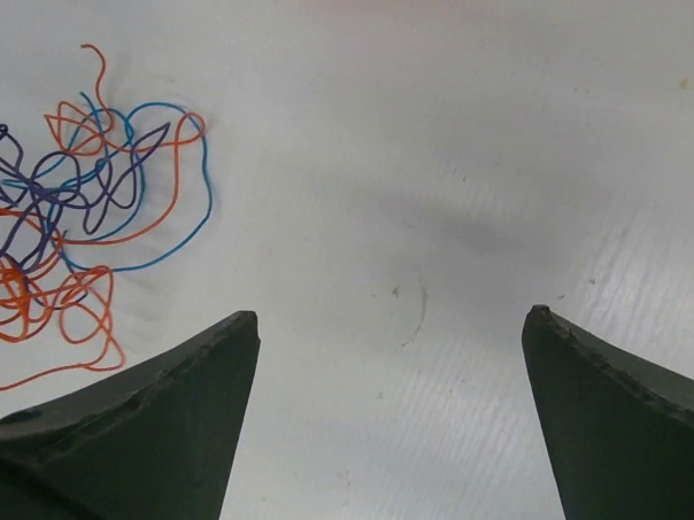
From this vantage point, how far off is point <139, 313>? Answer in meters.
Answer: ~0.327 meters
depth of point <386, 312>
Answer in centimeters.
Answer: ~27.1 centimeters
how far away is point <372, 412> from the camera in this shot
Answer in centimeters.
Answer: ~27.9 centimeters
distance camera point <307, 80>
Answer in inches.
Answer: ~10.8 inches
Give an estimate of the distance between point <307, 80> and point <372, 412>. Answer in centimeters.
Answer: ~18.9 centimeters
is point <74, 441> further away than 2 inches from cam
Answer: yes
